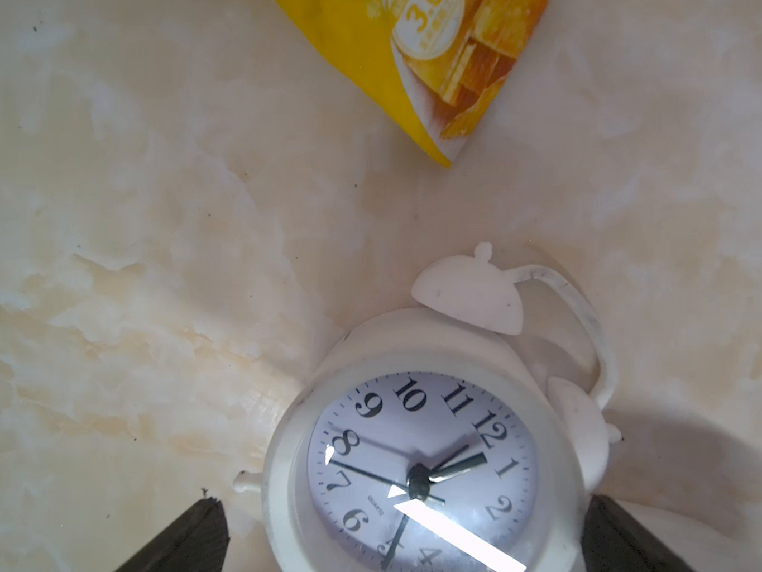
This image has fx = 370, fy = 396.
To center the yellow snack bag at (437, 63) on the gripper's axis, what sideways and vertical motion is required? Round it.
right 1 cm, then up 10 cm
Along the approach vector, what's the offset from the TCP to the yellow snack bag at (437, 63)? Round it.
around 5 cm
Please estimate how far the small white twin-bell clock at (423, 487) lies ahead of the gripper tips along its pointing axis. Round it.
around 1 cm
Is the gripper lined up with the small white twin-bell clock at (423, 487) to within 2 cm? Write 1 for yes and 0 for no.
1
